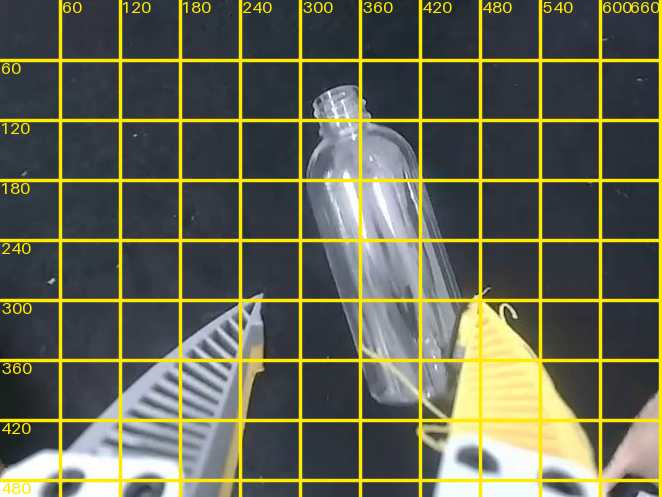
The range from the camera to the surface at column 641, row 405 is 19.3 centimetres.
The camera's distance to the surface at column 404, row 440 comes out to 19.4 centimetres.
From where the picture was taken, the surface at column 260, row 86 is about 21.0 centimetres away.
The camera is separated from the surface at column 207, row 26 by 21.3 centimetres.
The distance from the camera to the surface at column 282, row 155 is 20.6 centimetres.
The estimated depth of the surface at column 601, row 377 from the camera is 19.4 centimetres.
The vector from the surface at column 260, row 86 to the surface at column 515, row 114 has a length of 11.2 centimetres.
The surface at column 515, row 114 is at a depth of 20.4 centimetres.
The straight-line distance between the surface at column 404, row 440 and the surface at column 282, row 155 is 13.0 centimetres.
